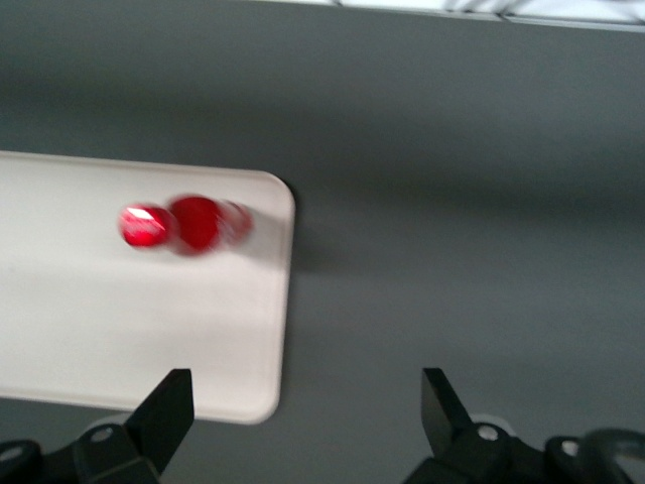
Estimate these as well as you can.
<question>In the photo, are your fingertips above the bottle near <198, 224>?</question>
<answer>No.</answer>
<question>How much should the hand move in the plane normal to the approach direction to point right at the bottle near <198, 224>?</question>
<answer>0.087 m to the left, then 0.049 m up.</answer>
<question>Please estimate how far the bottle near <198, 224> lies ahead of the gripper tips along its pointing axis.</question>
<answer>0.139 m.</answer>
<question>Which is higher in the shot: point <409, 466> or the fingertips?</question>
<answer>The fingertips.</answer>
